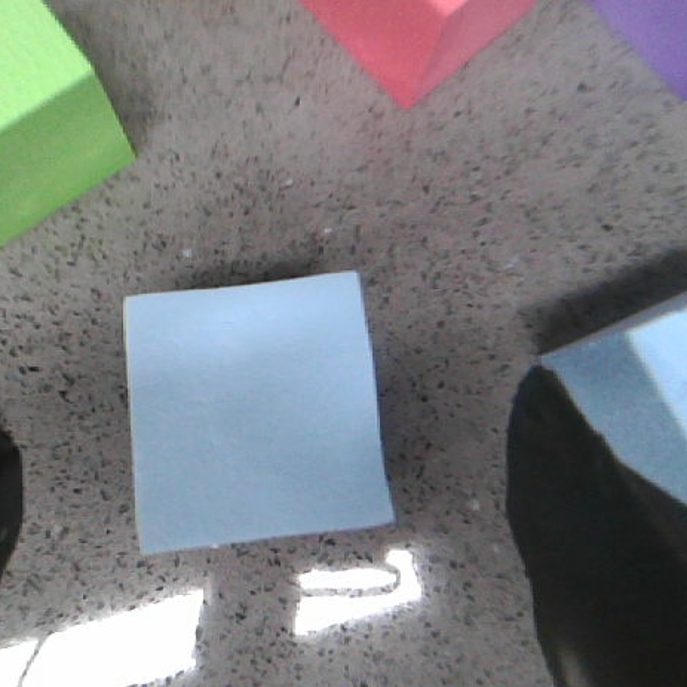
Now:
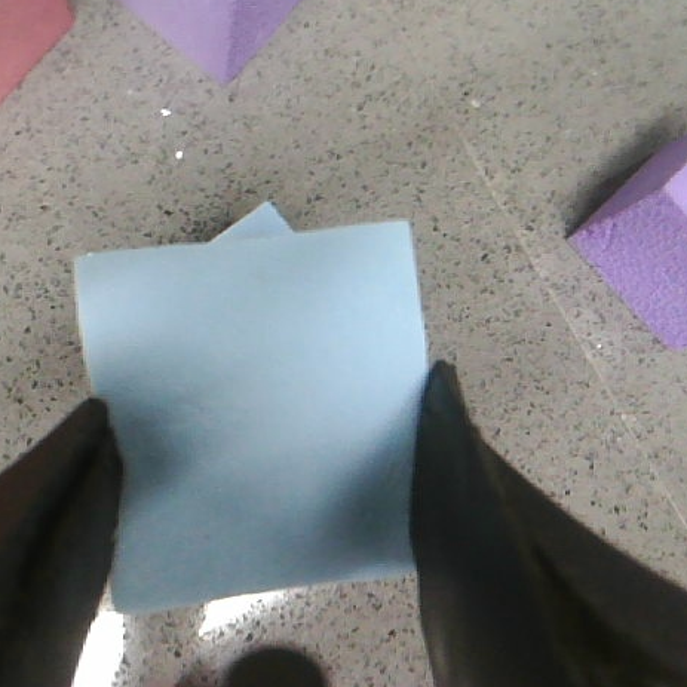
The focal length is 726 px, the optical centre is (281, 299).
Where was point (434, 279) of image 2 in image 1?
out of view
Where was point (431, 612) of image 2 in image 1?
on the gripper
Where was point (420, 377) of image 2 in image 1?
moved
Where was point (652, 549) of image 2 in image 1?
out of view
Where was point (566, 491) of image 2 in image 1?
out of view
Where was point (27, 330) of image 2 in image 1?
[438, 327]
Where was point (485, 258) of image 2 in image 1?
out of view
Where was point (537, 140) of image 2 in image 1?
out of view
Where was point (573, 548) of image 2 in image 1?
on the gripper
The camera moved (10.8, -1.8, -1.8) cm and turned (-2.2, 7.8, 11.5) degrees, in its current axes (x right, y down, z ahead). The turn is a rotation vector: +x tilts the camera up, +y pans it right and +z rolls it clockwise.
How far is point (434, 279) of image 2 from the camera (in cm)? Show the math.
In image 1: out of view, so can't triangulate
Estimated depth ≈ 28.2 cm
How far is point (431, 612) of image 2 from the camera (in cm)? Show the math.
In image 1: it moves with the camera, so can't triangulate
Estimated depth ≈ 10.7 cm
